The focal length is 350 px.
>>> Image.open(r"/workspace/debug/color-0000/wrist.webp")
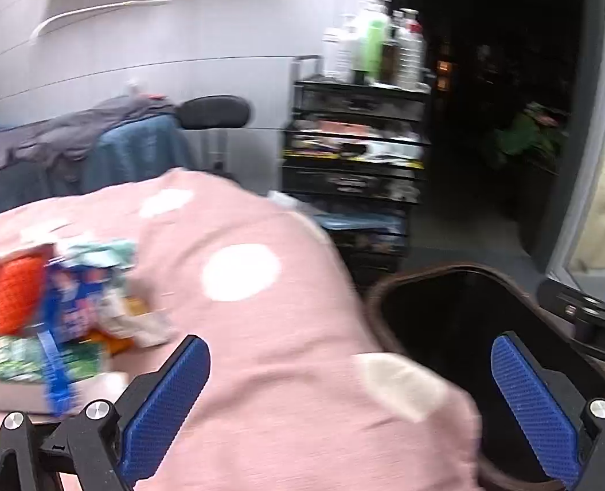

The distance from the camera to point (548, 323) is 33.0 centimetres.
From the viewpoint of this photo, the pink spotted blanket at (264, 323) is 25.9 centimetres away.
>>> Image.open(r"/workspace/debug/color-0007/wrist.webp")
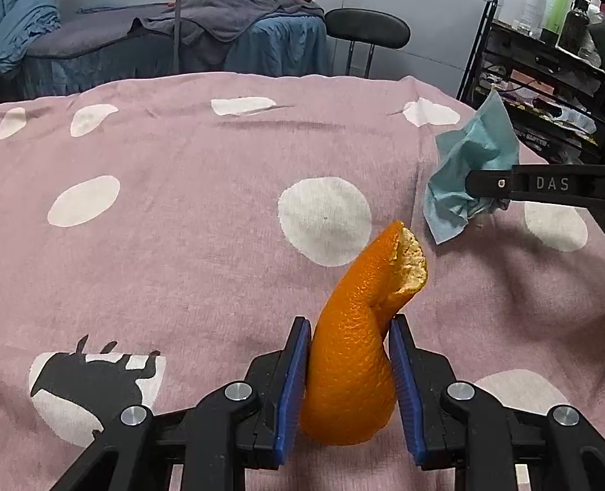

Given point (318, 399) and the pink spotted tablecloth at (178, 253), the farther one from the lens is the pink spotted tablecloth at (178, 253).
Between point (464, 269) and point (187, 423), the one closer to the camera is point (187, 423).
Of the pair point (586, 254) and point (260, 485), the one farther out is point (586, 254).
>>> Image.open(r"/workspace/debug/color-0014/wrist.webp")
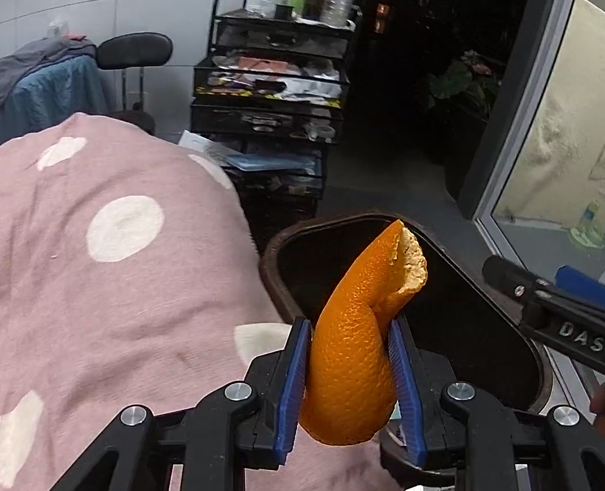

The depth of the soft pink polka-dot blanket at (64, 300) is 22.6 centimetres.
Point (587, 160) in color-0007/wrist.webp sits 58.7 centimetres from the camera.
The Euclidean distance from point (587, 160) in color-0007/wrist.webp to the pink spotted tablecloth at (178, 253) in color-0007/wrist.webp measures 83.2 centimetres.
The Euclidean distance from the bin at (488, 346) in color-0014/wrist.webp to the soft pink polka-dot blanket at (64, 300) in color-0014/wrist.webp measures 41.8 centimetres.
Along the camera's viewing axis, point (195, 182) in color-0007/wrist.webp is 25.7 centimetres out.
